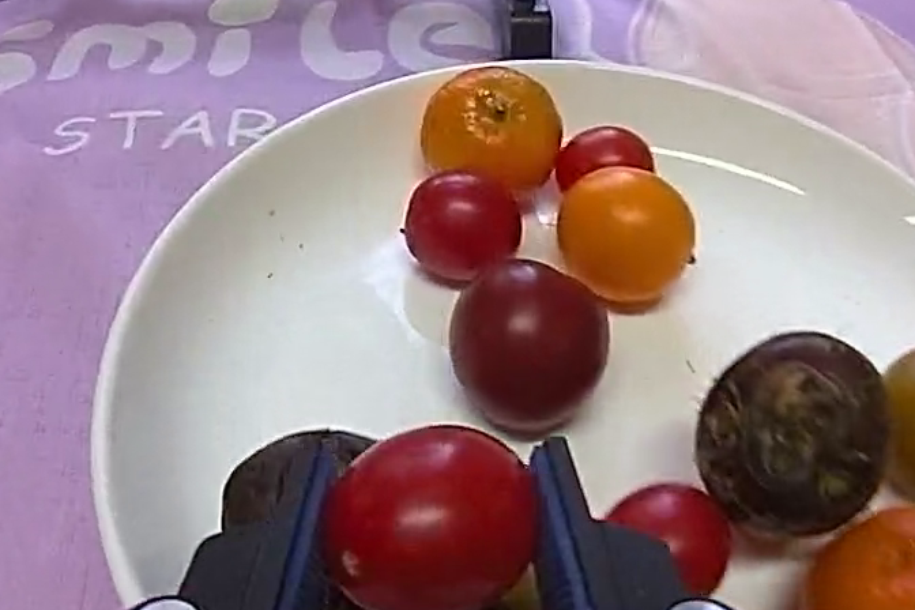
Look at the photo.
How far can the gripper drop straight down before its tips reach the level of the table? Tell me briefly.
The tips are 6.3 cm up.

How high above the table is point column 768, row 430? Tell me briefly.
It's 4.9 cm up.

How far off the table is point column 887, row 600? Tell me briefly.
It's 3.9 cm up.

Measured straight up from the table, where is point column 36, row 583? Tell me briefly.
It's 0.0 cm up.

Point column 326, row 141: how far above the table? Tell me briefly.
It's 2.0 cm up.

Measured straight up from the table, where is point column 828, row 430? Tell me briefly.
It's 5.1 cm up.

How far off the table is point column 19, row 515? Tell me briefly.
Its height is 0.0 cm.

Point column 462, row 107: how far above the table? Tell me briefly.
Its height is 3.1 cm.

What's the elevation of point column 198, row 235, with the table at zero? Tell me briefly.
Its height is 2.4 cm.

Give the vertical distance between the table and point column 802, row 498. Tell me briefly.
Its height is 4.2 cm.

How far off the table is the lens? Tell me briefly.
It's 18.3 cm up.

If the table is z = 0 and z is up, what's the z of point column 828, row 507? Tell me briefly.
Its height is 4.1 cm.

